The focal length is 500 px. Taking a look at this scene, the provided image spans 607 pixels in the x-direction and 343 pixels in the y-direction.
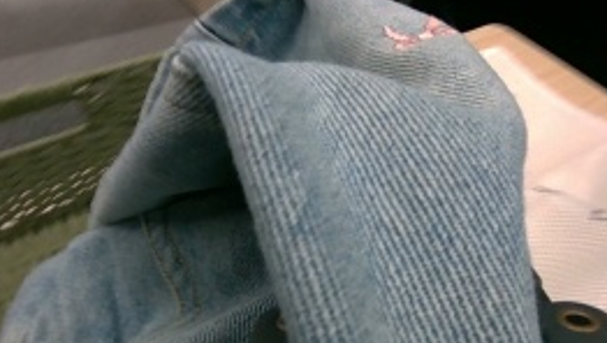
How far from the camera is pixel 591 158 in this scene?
1.726 feet

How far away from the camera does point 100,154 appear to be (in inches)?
17.55

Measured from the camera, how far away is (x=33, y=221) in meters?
0.45

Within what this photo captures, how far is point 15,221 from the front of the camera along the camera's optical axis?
44.1 centimetres

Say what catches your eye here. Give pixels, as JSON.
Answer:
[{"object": "denim", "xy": [397, 230]}]

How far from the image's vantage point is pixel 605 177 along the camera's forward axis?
1.653 feet

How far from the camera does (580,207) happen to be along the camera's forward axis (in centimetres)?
47.4

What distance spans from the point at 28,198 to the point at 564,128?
55.3cm

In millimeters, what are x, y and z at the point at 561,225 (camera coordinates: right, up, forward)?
(250, -52, 458)

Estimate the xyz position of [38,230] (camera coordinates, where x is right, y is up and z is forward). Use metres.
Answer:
(-0.216, -0.050, 0.441)

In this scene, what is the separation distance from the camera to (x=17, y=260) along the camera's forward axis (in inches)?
16.48

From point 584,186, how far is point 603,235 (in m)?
0.07

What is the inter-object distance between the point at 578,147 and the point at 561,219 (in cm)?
12.5

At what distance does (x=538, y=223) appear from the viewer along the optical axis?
0.46 m
